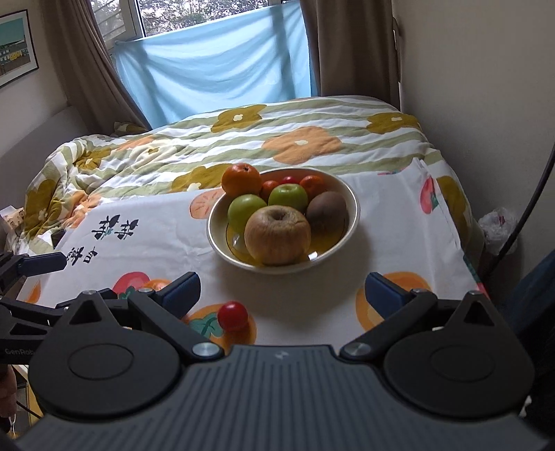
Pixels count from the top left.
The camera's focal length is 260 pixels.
> What is the range offset of pixel <168, 112> behind pixel <134, 158>? [cm] Just the number.
51.6
> I want to know how far pixel <387, 294> is from the camera. [cm] Just the number.
10.5
> More than 20 centimetres between the camera and pixel <315, 191>?
yep
